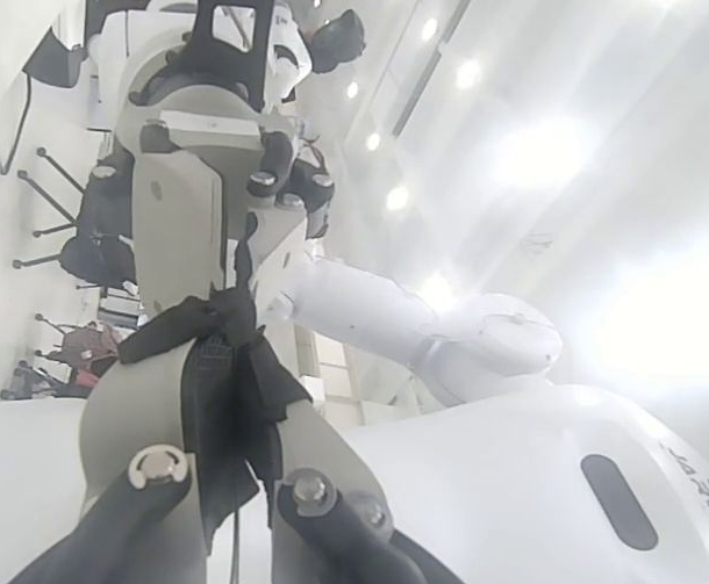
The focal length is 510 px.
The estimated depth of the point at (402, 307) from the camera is 601 mm.
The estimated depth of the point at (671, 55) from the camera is 4467 mm.
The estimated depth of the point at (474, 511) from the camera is 380 mm.
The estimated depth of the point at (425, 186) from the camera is 5794 mm.
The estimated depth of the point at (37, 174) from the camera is 2847 mm.
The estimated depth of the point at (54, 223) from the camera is 3158 mm.
